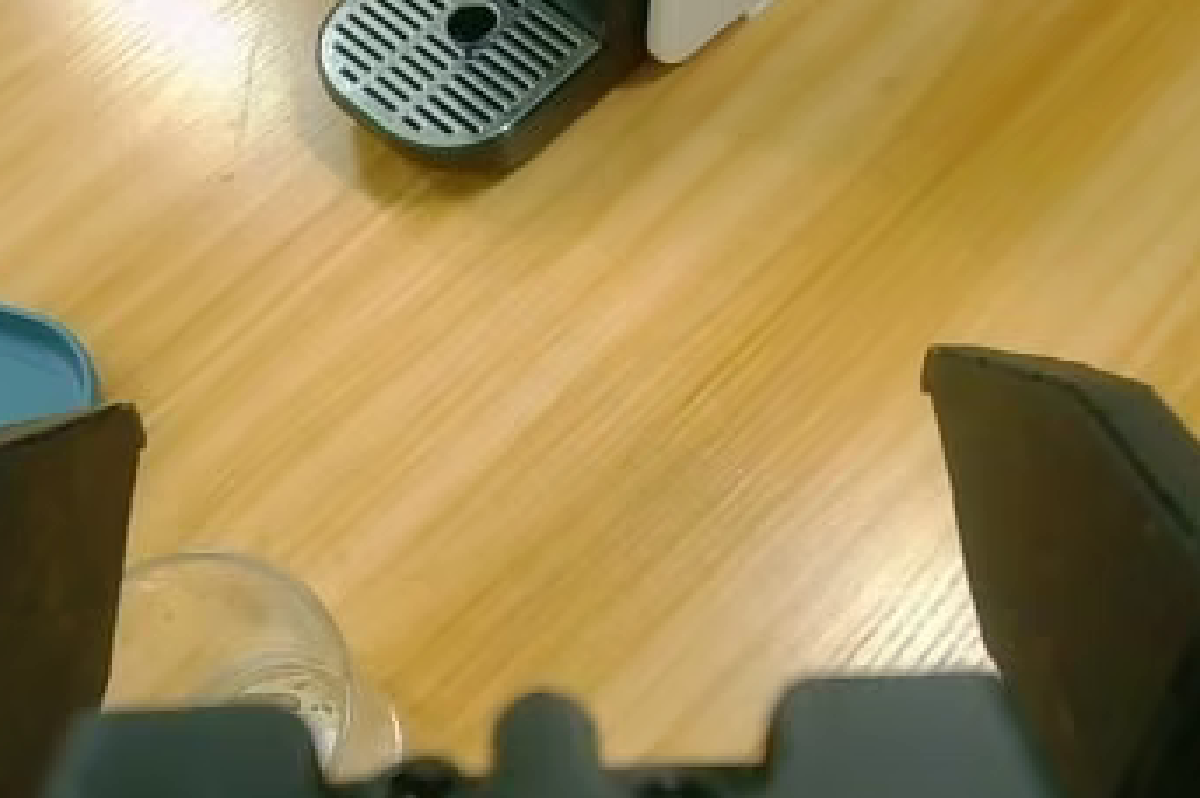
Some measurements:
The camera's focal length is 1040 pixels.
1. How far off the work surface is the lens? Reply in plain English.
The camera is at 29.9 centimetres.
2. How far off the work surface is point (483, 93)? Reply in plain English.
It's 2.4 centimetres up.
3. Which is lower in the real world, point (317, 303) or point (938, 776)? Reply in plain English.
It's point (317, 303).
